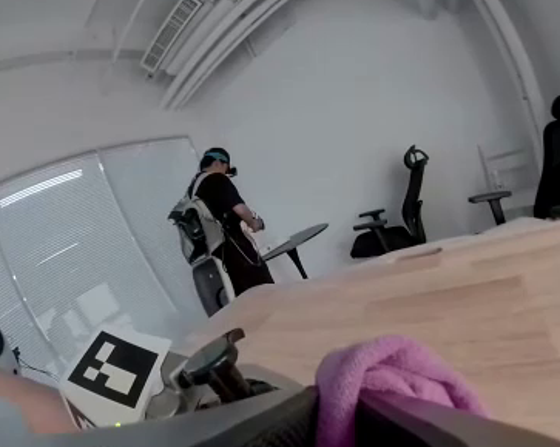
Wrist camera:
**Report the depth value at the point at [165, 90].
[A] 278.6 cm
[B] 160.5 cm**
[A] 278.6 cm

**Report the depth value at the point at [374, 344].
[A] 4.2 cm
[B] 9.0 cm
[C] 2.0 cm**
[B] 9.0 cm

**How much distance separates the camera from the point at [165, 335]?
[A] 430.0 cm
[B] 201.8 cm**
[B] 201.8 cm

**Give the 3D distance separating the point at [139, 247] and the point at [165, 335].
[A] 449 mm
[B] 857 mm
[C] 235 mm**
[B] 857 mm

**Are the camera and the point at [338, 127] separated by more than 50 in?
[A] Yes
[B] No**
[A] Yes

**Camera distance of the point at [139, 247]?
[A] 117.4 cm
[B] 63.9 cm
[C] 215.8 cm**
[C] 215.8 cm

